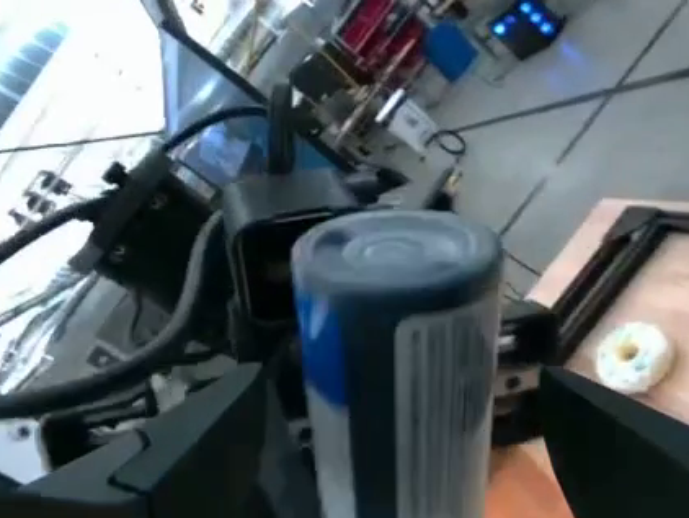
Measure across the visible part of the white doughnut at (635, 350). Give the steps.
True span ≈ 7.8 cm
Edge pixels: (608, 333), (657, 382)
Apparent span = √((657 − 608)² + (382 − 333)²) = 69 px
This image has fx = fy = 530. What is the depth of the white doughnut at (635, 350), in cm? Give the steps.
Distance = focal length × true span / apparent span = 530 × 7.8 / 69 = 59.9 cm
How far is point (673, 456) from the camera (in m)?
0.07
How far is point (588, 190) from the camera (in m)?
2.58
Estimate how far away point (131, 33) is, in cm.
389.6
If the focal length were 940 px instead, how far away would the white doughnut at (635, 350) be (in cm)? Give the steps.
Distance = focal length × true span / apparent span = 940 × 7.8 / 69 = 106.3 cm
